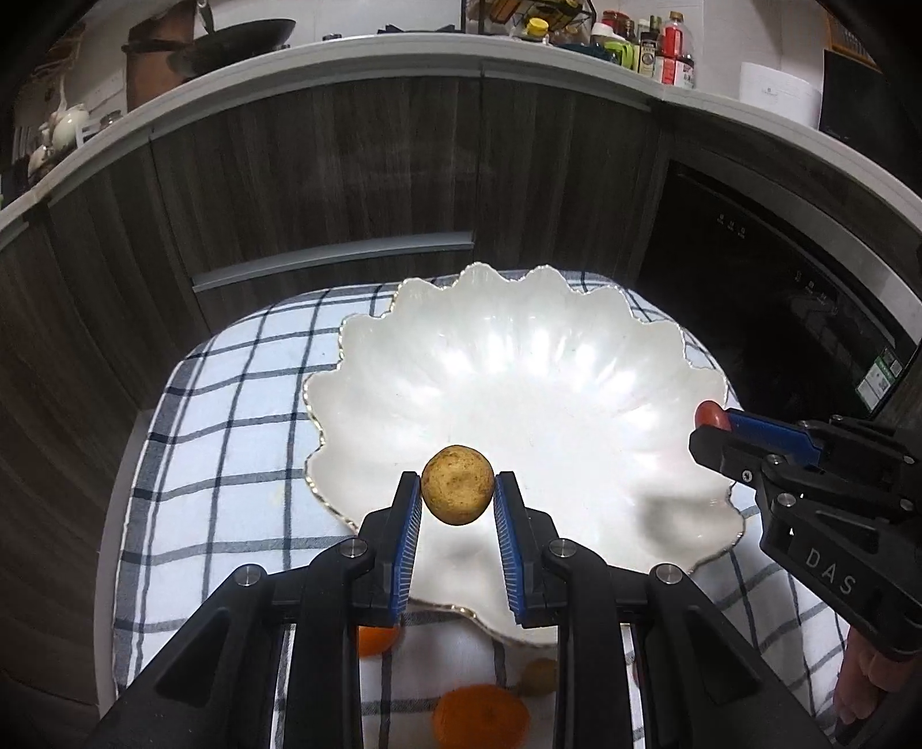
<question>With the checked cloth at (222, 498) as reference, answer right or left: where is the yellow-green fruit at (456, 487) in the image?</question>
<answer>right</answer>
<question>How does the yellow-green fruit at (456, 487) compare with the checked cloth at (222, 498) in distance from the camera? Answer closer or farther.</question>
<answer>closer</answer>
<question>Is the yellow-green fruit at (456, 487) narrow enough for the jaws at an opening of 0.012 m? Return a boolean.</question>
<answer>false</answer>
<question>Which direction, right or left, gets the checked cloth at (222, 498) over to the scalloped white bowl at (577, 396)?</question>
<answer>right</answer>
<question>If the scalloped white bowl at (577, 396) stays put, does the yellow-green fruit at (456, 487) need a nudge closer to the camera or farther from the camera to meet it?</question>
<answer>farther</answer>
